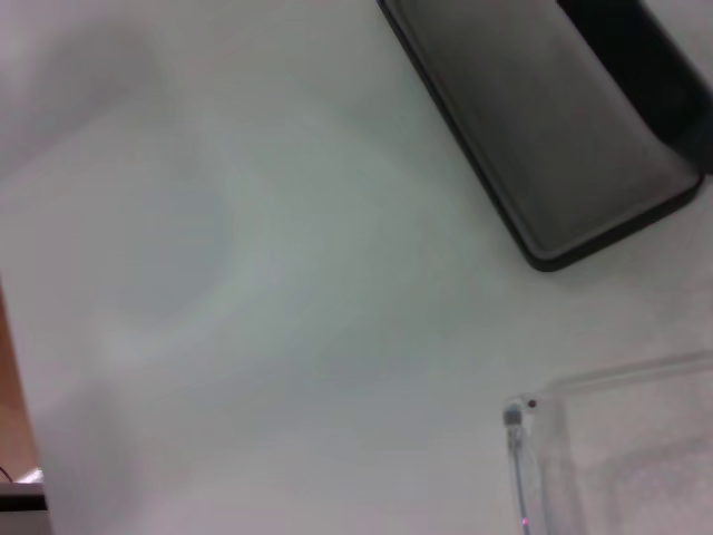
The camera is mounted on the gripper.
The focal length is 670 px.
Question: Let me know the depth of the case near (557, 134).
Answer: about 28.1cm

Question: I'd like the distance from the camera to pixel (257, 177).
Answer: about 31.9cm

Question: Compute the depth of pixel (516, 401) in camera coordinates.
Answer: about 26.0cm

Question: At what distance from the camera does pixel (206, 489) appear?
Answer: about 28.0cm

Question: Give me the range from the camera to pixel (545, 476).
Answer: about 25.0cm

